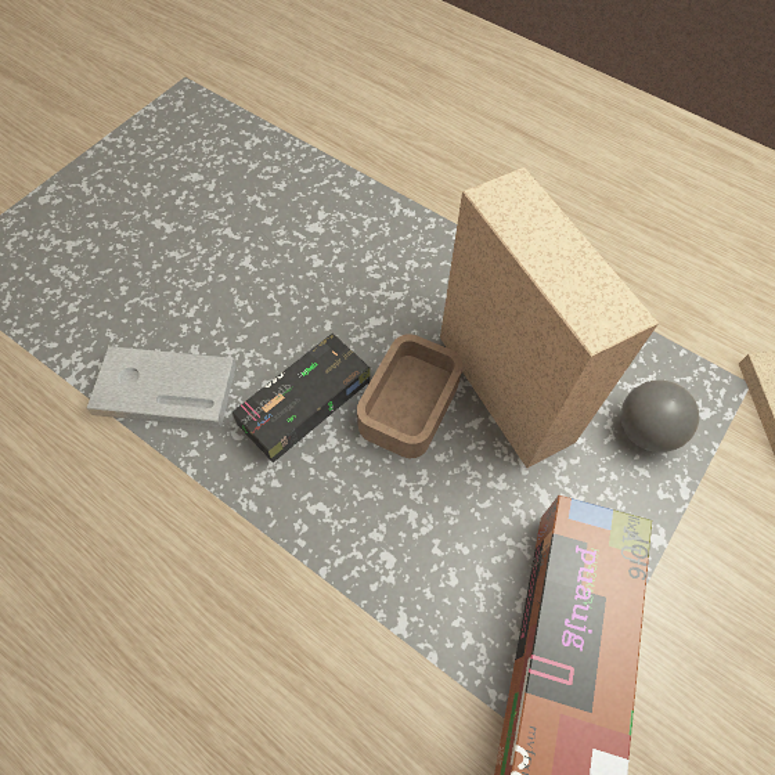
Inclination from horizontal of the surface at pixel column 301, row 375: 0 deg
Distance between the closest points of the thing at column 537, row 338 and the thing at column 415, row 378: 0.5cm
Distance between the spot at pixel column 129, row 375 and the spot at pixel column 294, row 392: 12.2cm
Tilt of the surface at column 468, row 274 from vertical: 0 deg
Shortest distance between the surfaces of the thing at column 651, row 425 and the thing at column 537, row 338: 2.7cm
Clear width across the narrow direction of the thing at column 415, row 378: 4.1cm
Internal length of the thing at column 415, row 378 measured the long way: 6.6cm
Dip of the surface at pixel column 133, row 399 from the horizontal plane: 0 deg
